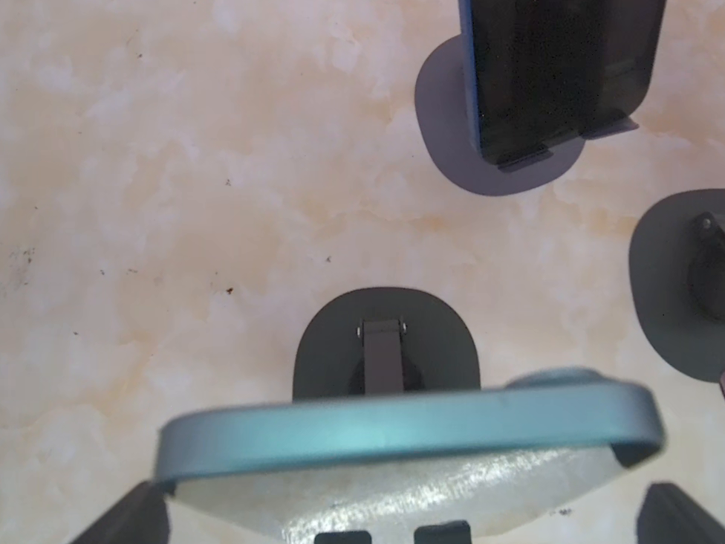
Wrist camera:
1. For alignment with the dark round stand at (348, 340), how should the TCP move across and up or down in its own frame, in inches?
left 0.8 in, then down 2.2 in
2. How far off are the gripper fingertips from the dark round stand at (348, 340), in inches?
5.2 in
